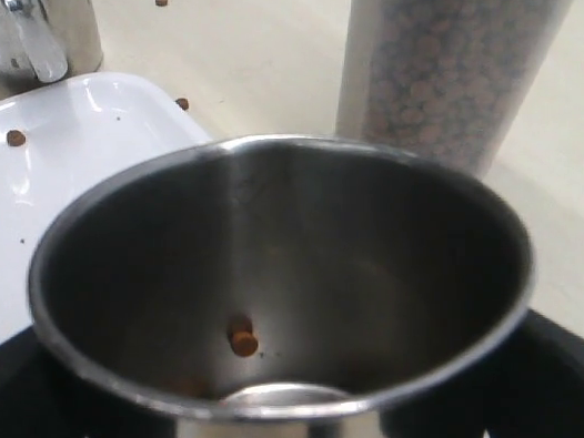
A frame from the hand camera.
Question: How much farther away does the spot at pixel (x=562, y=105) sit than the spot at pixel (x=466, y=129)?
Answer: About 3.7 in.

Question: How much farther away does the spot at pixel (x=462, y=70) sit than the spot at pixel (x=424, y=175)?
Answer: About 2.6 in.

Question: How much farther away does the spot at pixel (x=354, y=73) sit than the spot at pixel (x=421, y=162)?
Answer: About 3.6 in.

Question: So how far away from us is the spot at pixel (x=305, y=230) in this picture?
Answer: About 5.3 in.

Question: Estimate the true distance between the spot at pixel (x=354, y=73) and the spot at pixel (x=305, y=230).
Answer: About 3.9 in.

